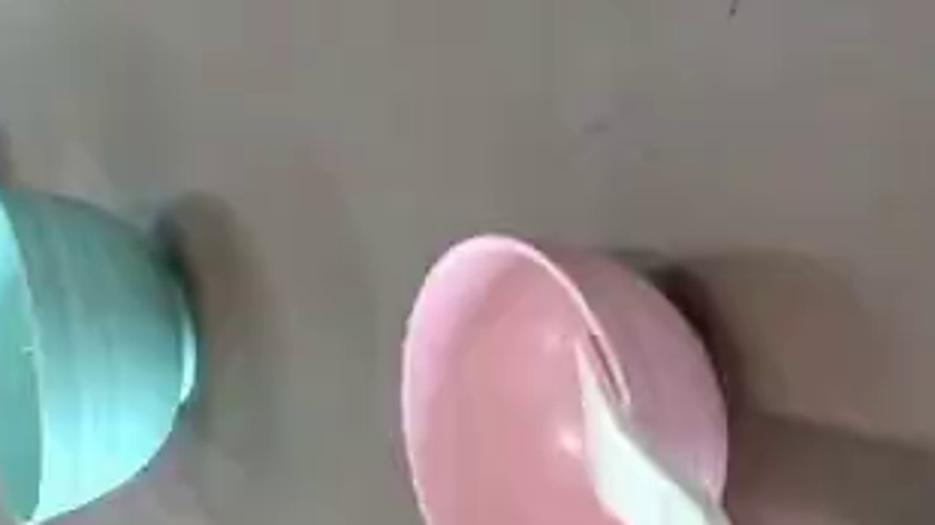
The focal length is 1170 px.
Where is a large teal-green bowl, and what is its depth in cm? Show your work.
Position in the image: (76, 324)
Edge pixels: (55, 198), (104, 492)
Apparent size = √((104 − 55)² + (492 − 198)²) = 298 px
Real size ≈ 16.5 cm
Distance = focal length × real size / apparent size = 1170 × 16.5 / 298 = 64.8 cm
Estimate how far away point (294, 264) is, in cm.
56.9
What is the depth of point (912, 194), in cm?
28.3
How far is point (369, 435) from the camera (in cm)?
52.7
